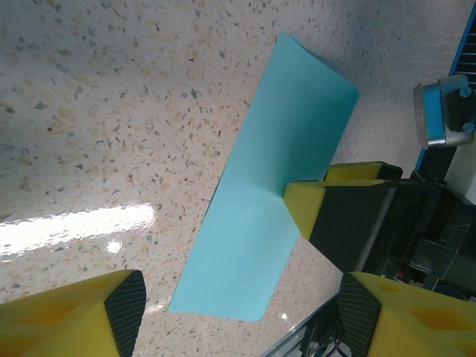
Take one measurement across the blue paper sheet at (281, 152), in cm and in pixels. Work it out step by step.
True span ≈ 20.8 cm
Edges: (214, 314), (320, 62)
Span in the image = √((320 - 214)² + (314 - 62)²) = 273 px
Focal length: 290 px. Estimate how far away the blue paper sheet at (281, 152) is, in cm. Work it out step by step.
Depth = focal length · true span / span in the image = 290 · 20.8 / 273 = 22.1 cm
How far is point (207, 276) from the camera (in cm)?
20.1
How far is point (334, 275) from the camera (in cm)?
41.3
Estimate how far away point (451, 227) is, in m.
0.15
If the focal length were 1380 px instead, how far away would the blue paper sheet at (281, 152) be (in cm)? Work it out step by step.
Depth = focal length · true span / span in the image = 1380 · 20.8 / 273 = 105.1 cm
